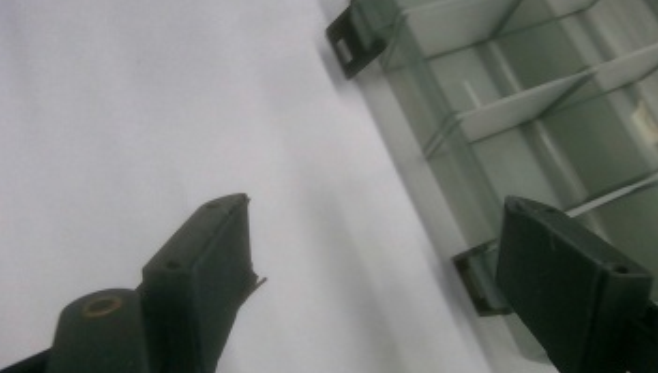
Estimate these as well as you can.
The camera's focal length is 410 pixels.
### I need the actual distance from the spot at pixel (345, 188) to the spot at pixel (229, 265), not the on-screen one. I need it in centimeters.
10.3 centimeters

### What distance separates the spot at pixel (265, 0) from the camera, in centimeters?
20.7 centimeters

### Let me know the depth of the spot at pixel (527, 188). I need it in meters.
0.187 meters

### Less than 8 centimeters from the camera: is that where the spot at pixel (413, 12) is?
No

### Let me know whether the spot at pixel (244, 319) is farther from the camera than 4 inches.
Yes

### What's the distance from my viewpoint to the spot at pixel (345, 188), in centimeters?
18.1 centimeters

